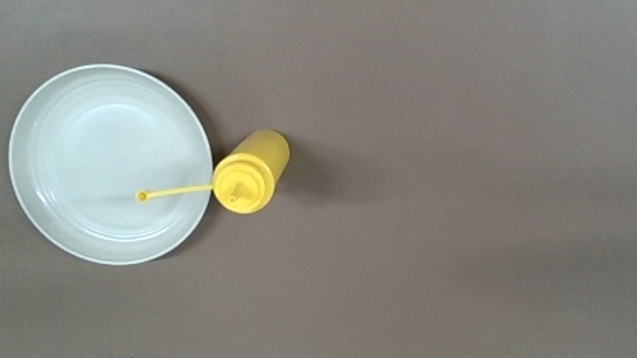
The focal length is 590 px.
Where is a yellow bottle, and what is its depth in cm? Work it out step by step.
Position in the image: (246, 176)
Edges: (233, 152), (273, 191)
Apparent span = √((273 − 233)² + (191 − 152)²) = 56 px
Actual span ≈ 4.4 cm
Depth = focal length × actual span / apparent span = 590 × 4.4 / 56 = 46.4 cm
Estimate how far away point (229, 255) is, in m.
0.607
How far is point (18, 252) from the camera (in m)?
0.609
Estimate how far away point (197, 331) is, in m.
0.624
